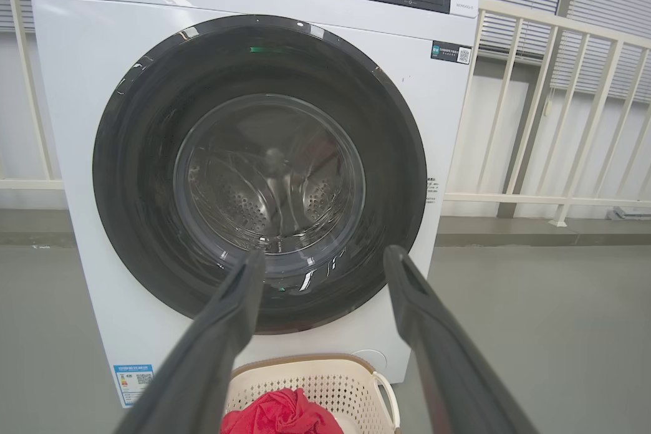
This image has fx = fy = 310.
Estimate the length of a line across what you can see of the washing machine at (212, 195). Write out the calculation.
Physical size ≈ 59.7 cm
Edges: (67, 195), (442, 195)
Size in the image = 442 - 67 = 375 px
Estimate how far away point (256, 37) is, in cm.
37.7
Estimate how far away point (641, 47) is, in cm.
147.9
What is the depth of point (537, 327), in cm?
98.5
